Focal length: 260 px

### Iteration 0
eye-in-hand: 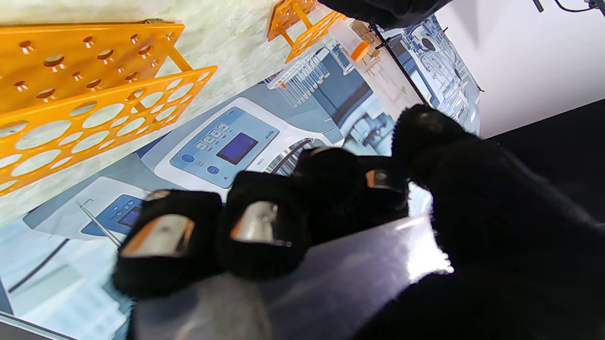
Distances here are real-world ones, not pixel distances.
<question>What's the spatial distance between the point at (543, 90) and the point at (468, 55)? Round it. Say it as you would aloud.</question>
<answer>Ninety-seven centimetres.</answer>
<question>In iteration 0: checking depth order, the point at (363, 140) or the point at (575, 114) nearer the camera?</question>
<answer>The point at (363, 140).</answer>

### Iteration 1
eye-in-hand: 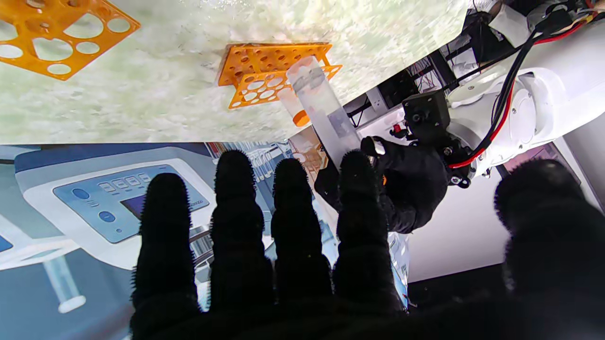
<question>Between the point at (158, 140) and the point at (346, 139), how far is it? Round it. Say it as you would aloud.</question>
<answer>Fifty centimetres.</answer>
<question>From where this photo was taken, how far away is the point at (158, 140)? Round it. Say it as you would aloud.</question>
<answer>Fifty-seven centimetres.</answer>
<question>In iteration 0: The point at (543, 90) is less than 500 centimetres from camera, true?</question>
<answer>Yes.</answer>
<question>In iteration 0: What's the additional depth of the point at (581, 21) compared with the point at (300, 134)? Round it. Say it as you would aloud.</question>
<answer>One hundred forty-four centimetres.</answer>
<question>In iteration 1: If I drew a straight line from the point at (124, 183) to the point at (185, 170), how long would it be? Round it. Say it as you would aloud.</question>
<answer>Twenty-one centimetres.</answer>
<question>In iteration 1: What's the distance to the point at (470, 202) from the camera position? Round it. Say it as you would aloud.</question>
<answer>Three hundred twenty-six centimetres.</answer>
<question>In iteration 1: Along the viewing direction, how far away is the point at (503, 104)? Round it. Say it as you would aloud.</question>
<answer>Twenty-six centimetres.</answer>
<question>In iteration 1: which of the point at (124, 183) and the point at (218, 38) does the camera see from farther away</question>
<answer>The point at (124, 183).</answer>
